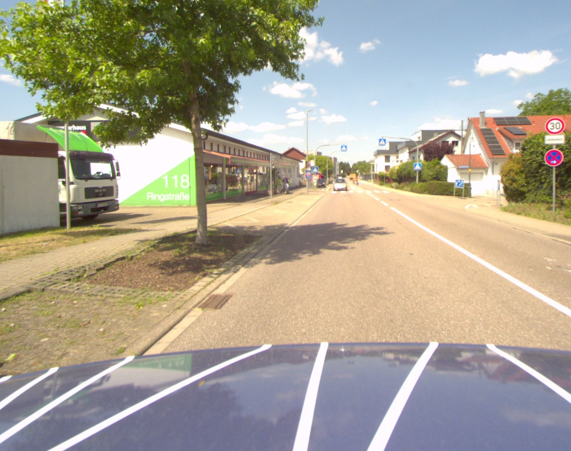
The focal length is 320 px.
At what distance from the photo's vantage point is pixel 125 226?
1219 cm

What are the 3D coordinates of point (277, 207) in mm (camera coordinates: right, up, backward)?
(-298, 1074, -18163)

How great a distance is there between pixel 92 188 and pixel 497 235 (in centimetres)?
1333

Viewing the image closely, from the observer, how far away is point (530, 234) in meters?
9.09

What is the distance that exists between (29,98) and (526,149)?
1717 centimetres

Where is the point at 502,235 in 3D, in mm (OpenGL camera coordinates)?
(6520, -315, -9074)

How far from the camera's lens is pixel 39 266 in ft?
21.4

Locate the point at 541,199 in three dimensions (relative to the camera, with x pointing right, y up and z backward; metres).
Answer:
(11.24, 1.09, -12.85)

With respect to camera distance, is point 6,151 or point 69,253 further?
point 6,151

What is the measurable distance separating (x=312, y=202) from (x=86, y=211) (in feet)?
45.4

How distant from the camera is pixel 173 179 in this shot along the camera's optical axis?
1917cm

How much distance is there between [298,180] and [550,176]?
4856 cm

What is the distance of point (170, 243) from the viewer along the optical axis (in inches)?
310

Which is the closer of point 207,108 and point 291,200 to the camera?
point 207,108

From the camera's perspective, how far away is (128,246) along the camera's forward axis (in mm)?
7979

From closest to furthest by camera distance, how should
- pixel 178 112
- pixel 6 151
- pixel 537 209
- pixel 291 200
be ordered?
pixel 178 112 → pixel 6 151 → pixel 537 209 → pixel 291 200

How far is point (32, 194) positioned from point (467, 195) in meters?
27.4

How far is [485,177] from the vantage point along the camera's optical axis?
29.0 meters

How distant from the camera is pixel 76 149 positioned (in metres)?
12.2

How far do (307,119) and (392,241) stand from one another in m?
24.6

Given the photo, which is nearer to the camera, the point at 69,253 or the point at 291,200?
the point at 69,253

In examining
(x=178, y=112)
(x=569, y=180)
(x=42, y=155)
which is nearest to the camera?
(x=178, y=112)

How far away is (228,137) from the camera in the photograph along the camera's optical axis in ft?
70.3
